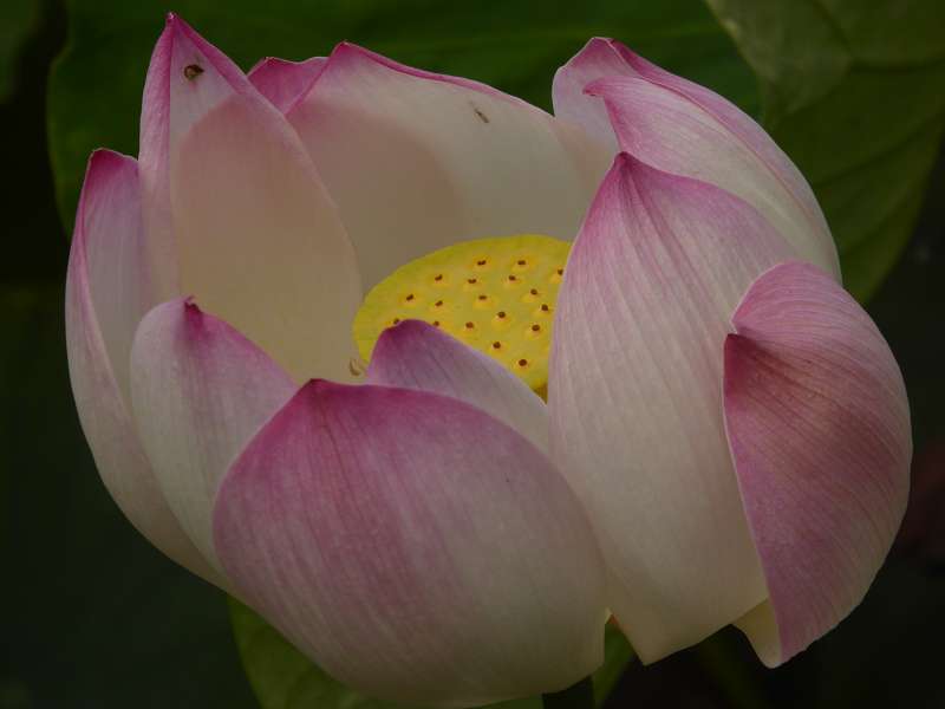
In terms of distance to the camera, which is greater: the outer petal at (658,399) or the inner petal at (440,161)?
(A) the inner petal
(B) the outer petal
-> (A) the inner petal
